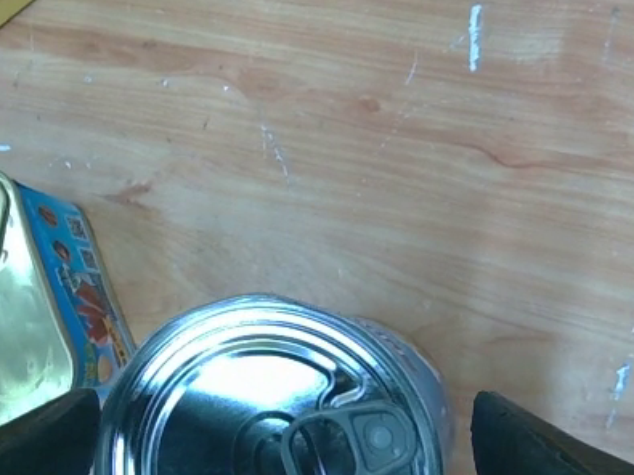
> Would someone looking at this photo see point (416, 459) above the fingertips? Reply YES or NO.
NO.
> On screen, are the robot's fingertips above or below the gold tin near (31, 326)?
Below.
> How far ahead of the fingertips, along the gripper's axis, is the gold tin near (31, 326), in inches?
Approx. 2.7 inches.
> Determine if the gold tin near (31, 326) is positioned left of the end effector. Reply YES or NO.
YES.
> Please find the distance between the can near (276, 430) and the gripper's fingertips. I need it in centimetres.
Approx. 0.6 centimetres.
